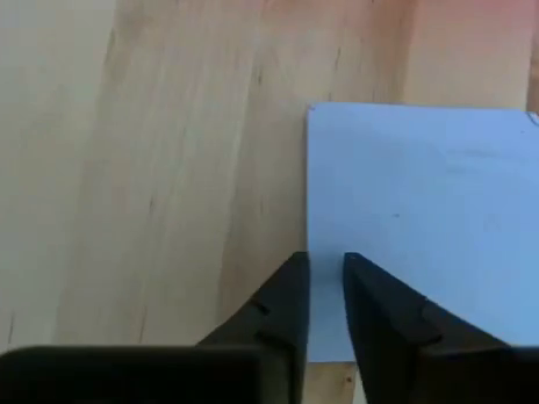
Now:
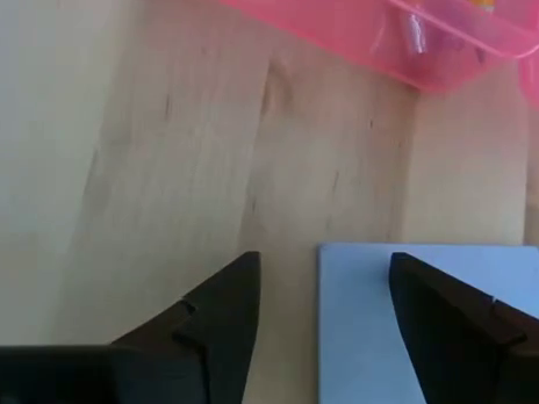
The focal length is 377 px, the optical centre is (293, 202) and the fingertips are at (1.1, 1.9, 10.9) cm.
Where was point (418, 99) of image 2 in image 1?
out of view
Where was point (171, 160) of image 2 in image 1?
[182, 39]
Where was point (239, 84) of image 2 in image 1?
out of view
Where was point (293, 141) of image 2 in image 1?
[296, 20]
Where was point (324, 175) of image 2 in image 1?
[326, 51]
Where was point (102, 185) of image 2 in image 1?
[121, 59]
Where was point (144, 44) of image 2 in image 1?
out of view
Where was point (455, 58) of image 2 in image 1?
out of view
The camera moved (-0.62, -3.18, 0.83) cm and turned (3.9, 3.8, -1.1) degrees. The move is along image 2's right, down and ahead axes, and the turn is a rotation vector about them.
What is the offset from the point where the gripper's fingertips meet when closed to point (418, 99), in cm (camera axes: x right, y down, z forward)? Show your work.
Match in image 1: out of view, so can't triangulate
Depth: about 12.3 cm
Right of the camera = (x - centre x) * depth / focal length = (418 - 293) * 12.3 / 377 = 4.1 cm
Down from the camera = (y - centre y) * depth / focal length = (99 - 202) * 12.3 / 377 = -3.4 cm
Offset = (right, down, depth) - fingertips = (4.1, -3.4, 12.3) - (1.1, 1.9, 10.9) = (3.0, -5.3, 1.4) cm
Would the fingertips close on that exact spot? no
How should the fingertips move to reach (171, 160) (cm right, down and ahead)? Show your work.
Match in image 1: (182, 39)
Lens distortion: small
Corrected for the turn = (182, 39) rotated by (-3.9, -3.8, 1.1) degrees = (161, 63)
Parallax in y = 63 - 160 = -97 px
Pixels from centre = 63 - 202 = -139 px
Depth = (focal length * move down - pixels from centre * move ahead) / parallax = (377 * (-3.18) - (-139) * 0.83) / (-97) = (-1198.86 - (-115.37)) / (-97) = -1083.49 / (-97) = 11.2 cm
Right of the camera = (x - centre x) * depth / focal length = (171 - 293) * 11.2 / 377 = -3.6 cm
Down from the camera = (y - centre y) * depth / focal length = (160 - 202) * 11.2 / 377 = -1.2 cm
Offset = (right, down, depth) - fingertips = (-3.6, -1.2, 11.2) - (1.1, 1.9, 10.9) = (-4.7, -3.1, 0.3) cm
Would the fingertips close on that exact spot? no
